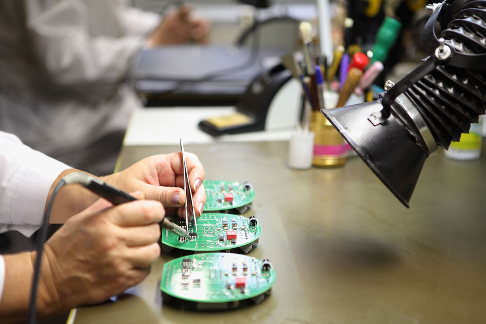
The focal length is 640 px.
Please, the length of the pen holder? (in inches) No need to be exact.
I'd guess 3 in.
length the electronic component seen at column 216, row 281 please
(in inches) No need to be exact.
About 4 in.
Give me the longest visible dimension of the white container seen at column 301, row 150. (in inches) No need to be exact.
It's 2 in long.
Would you say the white container seen at column 301, row 150 is wider than 1 in?
Yes.
How far does the electronic component seen at column 216, row 281 lie from the point of view of this shot? (in inches) No need to be exact.
It's roughly 25 in from the lens.
Can you tell me which is farther away, the metal tweezers or the pen holder?
The farther one is the pen holder.
